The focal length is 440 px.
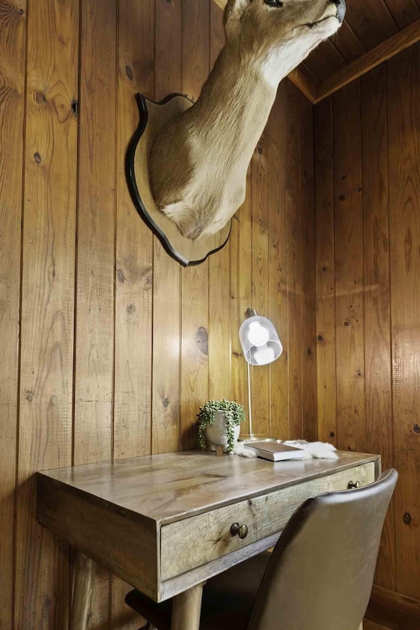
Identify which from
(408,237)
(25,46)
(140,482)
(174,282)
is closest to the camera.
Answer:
(140,482)

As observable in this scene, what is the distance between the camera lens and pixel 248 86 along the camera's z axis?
4.56ft

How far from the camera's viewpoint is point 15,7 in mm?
1246

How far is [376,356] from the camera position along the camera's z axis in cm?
212

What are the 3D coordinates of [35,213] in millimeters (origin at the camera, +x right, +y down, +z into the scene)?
(-493, -285, 1242)

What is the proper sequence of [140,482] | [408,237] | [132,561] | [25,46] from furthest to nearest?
1. [408,237]
2. [25,46]
3. [140,482]
4. [132,561]

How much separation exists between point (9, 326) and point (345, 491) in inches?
35.7

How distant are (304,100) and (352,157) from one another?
45cm

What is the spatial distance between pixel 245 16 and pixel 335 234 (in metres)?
1.21

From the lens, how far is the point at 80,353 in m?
1.31

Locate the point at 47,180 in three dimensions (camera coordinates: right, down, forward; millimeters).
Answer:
(-471, -388, 1275)

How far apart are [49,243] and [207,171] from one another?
1.89ft

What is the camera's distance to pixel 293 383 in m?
2.18

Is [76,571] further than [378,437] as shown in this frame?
No

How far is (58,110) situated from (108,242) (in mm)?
411

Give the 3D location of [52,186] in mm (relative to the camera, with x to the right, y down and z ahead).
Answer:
(-461, -373, 1284)

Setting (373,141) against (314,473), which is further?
(373,141)

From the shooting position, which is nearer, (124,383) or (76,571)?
(76,571)

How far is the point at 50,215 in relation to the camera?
1274mm

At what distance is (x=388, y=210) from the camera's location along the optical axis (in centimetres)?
213

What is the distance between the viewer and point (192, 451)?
5.07 ft

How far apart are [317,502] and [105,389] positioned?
75cm

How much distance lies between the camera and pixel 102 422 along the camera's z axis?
1340 millimetres
